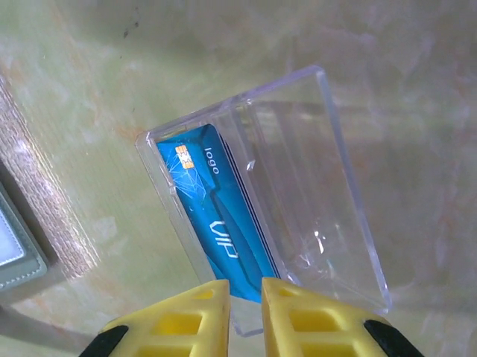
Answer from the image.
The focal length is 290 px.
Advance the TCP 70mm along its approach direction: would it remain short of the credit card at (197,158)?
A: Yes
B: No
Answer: B: No
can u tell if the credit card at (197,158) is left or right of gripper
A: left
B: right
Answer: A: left
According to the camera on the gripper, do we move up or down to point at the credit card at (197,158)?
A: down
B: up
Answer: B: up
